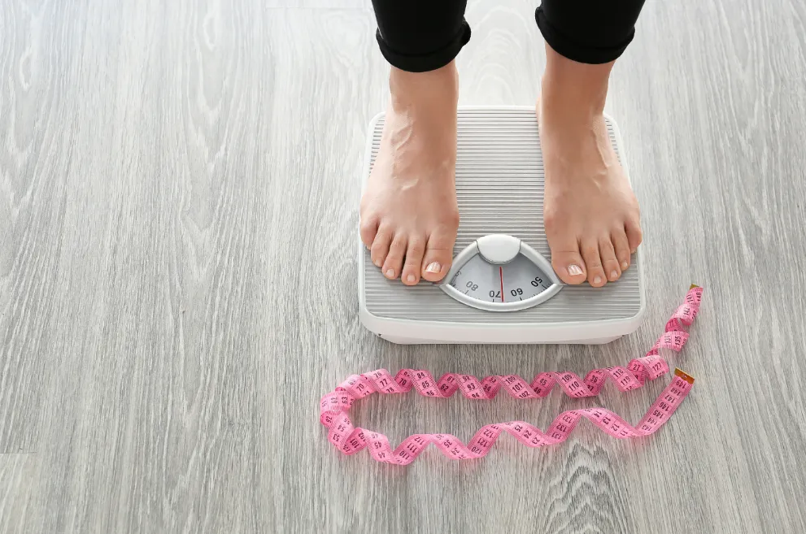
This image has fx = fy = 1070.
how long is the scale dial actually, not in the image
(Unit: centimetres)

10.1 cm

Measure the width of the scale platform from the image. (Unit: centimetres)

25.3 cm

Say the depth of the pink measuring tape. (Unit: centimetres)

99.9 cm

